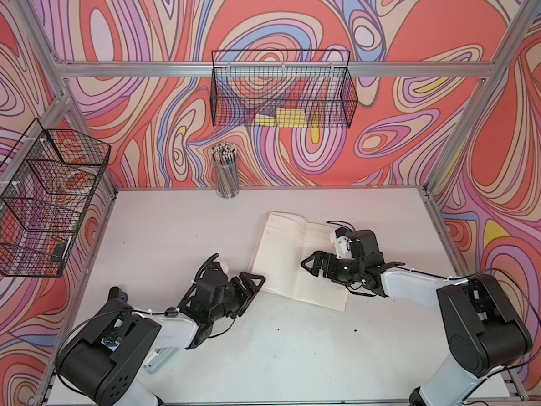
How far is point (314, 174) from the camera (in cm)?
122.7
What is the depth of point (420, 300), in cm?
59.8
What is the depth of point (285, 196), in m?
1.221
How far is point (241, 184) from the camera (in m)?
1.255
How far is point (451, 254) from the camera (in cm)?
107.3
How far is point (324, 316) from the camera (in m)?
0.917
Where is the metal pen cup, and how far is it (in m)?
(225, 161), 1.077 m
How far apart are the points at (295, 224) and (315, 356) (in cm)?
40.2
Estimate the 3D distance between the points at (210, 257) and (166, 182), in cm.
60.5
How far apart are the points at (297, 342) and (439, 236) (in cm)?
61.9
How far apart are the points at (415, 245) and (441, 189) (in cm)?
28.4
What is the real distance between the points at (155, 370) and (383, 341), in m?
0.587
